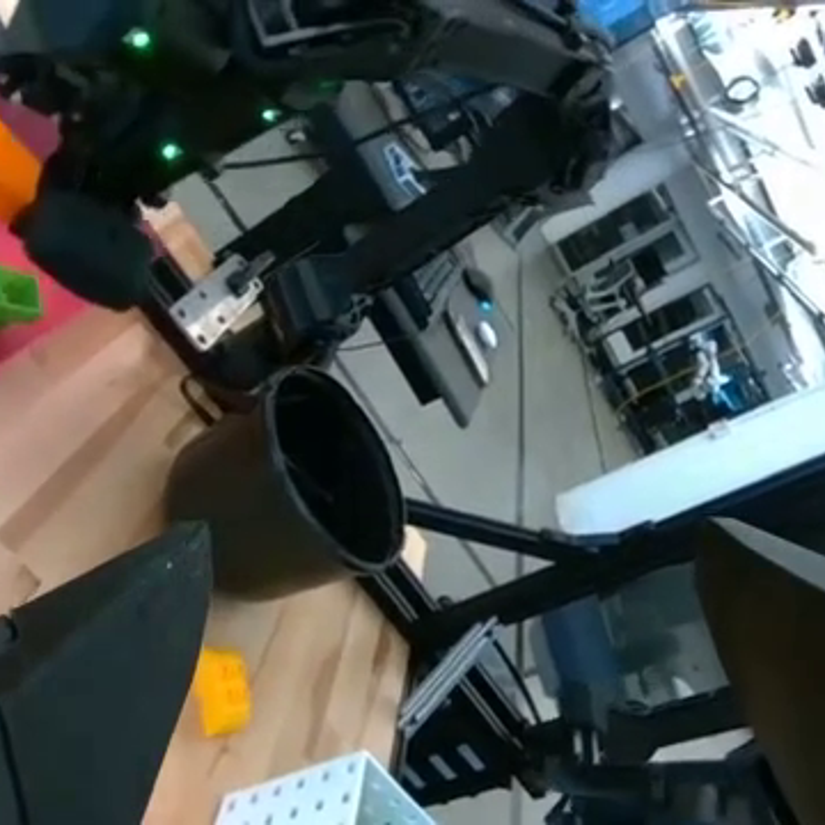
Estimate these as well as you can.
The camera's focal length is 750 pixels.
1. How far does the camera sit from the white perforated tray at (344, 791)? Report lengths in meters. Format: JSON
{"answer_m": 0.444}
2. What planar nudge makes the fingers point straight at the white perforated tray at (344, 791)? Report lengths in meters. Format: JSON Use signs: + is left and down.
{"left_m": 0.040, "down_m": 0.306}
